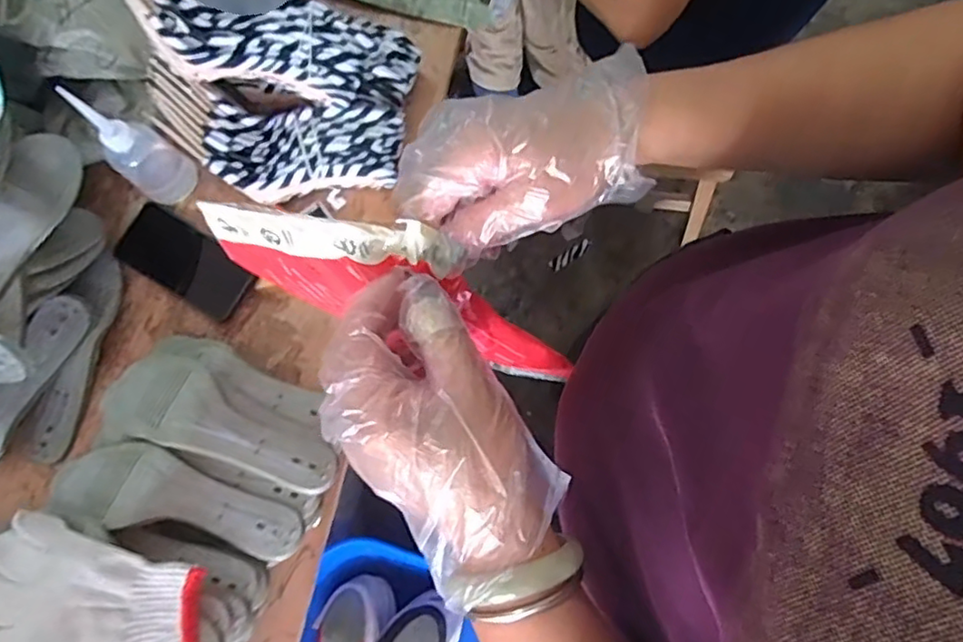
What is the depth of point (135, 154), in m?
0.633
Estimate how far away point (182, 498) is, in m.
0.587
